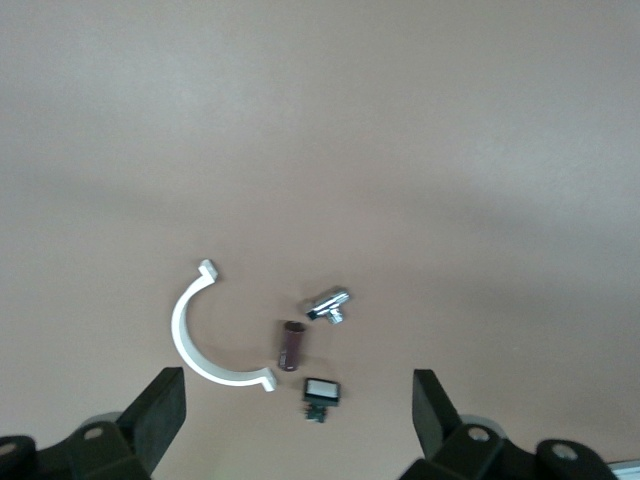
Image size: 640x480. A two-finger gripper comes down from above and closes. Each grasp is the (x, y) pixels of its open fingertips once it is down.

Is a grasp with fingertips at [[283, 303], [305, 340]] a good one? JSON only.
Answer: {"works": false, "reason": "misses"}

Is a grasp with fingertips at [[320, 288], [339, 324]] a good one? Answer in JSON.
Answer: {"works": true}

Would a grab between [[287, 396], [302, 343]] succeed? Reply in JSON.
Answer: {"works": false, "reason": "finger_hits_object"}

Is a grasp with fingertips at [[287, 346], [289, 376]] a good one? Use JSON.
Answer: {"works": false, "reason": "finger_hits_object"}

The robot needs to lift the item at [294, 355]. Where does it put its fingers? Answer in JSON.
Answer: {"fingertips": [[274, 340], [308, 346]]}

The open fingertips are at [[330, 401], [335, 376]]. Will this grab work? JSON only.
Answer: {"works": true}

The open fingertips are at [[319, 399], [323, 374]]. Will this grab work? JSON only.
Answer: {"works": true}

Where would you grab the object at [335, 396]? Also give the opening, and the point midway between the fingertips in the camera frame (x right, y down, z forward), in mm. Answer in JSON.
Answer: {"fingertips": [[296, 382], [346, 393]], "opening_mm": 72, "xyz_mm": [-2, 202, 543]}

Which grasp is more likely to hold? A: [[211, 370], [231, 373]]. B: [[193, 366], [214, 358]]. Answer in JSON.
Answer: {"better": "B", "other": "too_narrow"}

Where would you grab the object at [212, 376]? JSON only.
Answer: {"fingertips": [[177, 359], [209, 346]]}

